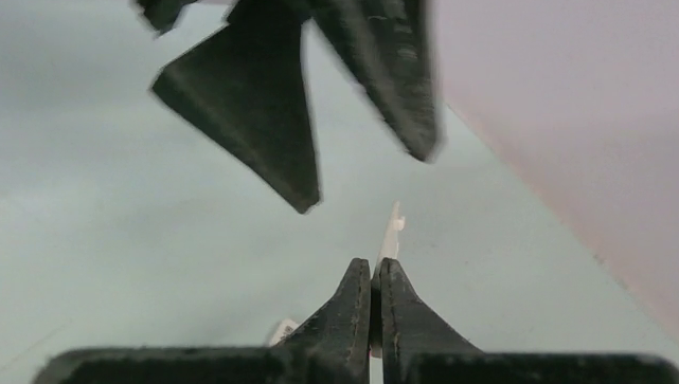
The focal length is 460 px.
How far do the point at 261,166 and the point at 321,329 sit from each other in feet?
0.360

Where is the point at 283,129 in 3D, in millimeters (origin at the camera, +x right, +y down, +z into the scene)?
(-23, -26, 196)

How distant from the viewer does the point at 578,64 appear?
637 millimetres

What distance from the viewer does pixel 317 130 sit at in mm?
593

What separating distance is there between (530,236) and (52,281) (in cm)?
55.5

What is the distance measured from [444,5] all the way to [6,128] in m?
0.640

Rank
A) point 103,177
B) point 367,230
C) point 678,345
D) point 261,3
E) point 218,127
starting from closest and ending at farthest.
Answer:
1. point 218,127
2. point 261,3
3. point 103,177
4. point 367,230
5. point 678,345

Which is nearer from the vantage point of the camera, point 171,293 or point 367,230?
point 171,293

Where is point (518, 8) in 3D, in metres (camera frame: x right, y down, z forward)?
(0.272, -0.278, 0.684)

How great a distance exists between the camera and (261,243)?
43.6 centimetres

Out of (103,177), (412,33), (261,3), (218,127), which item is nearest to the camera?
(412,33)

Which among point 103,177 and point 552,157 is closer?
point 103,177

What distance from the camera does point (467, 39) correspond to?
75.6 centimetres

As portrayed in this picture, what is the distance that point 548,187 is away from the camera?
0.705 metres

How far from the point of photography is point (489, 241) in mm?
579

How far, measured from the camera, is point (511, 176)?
0.717 m

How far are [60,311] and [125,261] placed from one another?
0.058 m

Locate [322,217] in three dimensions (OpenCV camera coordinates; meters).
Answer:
(-0.017, 0.028, 0.491)

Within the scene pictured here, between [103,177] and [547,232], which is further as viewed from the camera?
[547,232]

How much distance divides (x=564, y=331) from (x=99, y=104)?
1.874 ft

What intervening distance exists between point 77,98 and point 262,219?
0.710ft

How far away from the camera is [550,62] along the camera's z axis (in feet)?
2.187

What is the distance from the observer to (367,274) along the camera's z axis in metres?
0.126
